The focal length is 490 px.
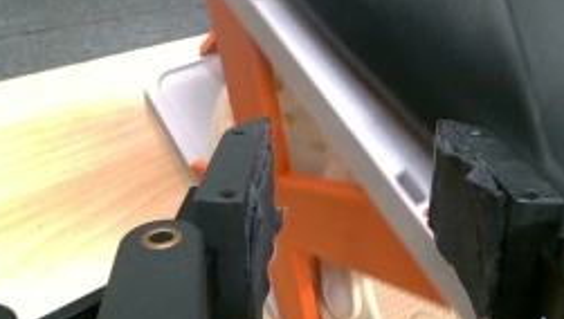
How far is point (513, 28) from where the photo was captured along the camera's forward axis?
0.387ft

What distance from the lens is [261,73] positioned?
0.571 feet

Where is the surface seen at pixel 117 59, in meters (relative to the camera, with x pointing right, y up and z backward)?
(-0.117, 0.072, -0.351)

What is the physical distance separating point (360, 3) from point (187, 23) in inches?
47.04

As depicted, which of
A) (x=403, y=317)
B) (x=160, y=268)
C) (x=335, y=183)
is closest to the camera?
(x=160, y=268)

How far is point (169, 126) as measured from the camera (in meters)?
0.317

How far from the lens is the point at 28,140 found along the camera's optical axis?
30.6 cm

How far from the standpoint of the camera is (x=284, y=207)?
0.196 m

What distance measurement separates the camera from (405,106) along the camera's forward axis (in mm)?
134

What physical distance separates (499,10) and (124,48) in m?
1.167

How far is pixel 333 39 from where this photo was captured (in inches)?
5.75

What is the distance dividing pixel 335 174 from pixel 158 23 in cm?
117.7

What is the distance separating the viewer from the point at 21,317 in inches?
9.99

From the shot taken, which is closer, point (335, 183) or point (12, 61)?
point (335, 183)

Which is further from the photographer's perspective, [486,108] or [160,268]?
[486,108]

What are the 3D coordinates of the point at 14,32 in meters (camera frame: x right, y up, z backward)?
(-0.618, 0.294, -1.143)

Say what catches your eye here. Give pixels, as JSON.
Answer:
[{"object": "black slipper", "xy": [558, 28]}]

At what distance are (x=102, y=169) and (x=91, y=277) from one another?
0.222ft
